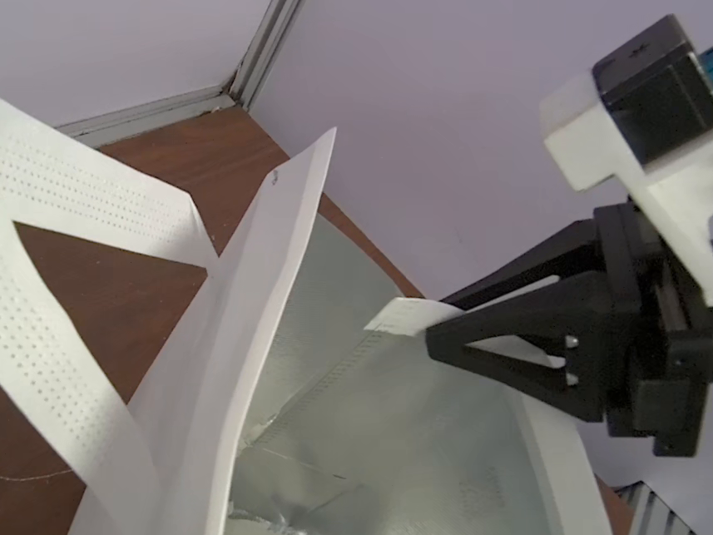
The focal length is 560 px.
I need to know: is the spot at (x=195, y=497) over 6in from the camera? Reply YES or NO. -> NO
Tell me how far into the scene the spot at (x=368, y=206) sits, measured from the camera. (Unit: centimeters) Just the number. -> 81.6
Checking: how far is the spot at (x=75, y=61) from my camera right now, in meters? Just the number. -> 0.545
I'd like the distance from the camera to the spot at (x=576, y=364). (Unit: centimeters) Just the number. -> 28.9
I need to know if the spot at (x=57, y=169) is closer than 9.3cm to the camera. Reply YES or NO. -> NO
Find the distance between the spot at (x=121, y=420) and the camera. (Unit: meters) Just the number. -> 0.124
